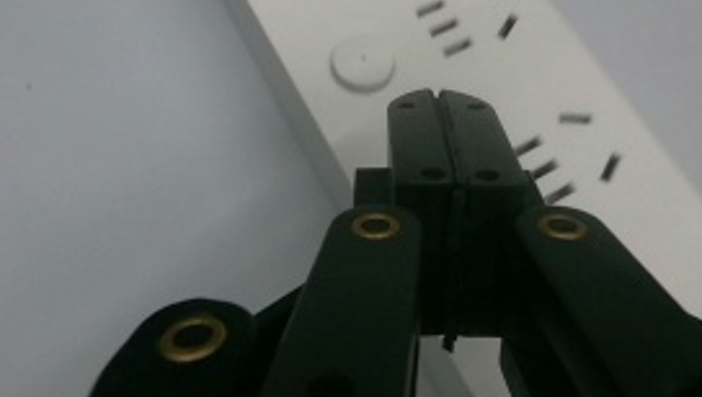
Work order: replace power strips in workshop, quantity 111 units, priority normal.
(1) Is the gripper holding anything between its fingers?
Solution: No, it looks empty.
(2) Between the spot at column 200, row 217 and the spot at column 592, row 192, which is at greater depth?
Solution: The spot at column 200, row 217
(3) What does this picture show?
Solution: It shows a black robot gripper in front of a white power strip on a pale, plain surface.
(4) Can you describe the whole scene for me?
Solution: A black gripper with brass-coloured rings at its joints reaches into the view with its fingers closed. Beyond it is a white power strip with dark slots and a round white button, set on a plain pale grey surface.
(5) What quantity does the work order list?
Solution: 111 units
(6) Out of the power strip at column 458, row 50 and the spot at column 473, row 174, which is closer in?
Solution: The spot at column 473, row 174
